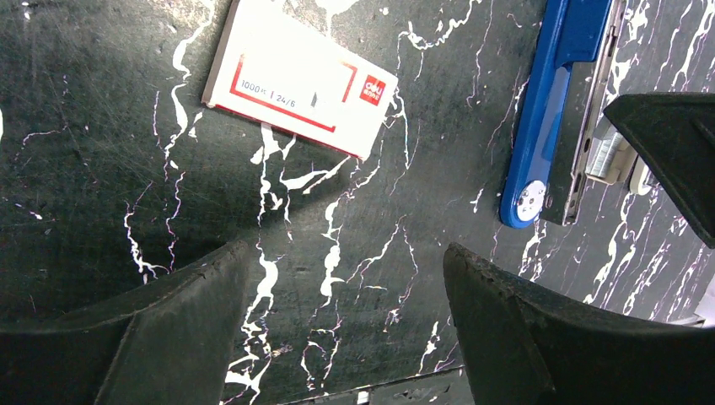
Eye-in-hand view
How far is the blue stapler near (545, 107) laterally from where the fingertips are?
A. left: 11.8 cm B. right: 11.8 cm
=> B.
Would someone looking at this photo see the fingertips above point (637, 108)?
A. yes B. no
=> B.
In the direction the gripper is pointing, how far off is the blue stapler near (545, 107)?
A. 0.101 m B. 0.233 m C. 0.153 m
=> A.
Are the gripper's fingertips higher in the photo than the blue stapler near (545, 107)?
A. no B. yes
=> A.
